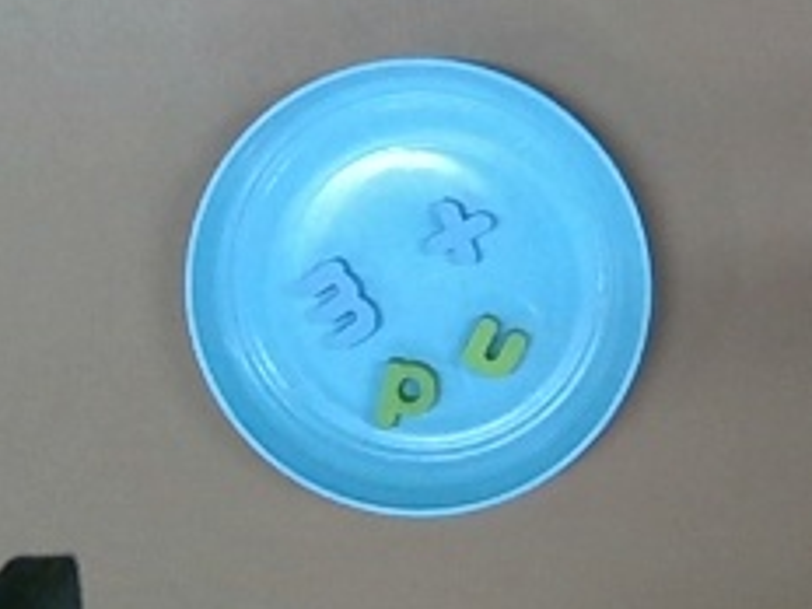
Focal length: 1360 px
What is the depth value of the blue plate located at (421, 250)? The blue plate located at (421, 250) is at a depth of 0.599 m.
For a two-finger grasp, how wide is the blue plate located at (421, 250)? The physical width of the blue plate located at (421, 250) comes out to 0.200 m.
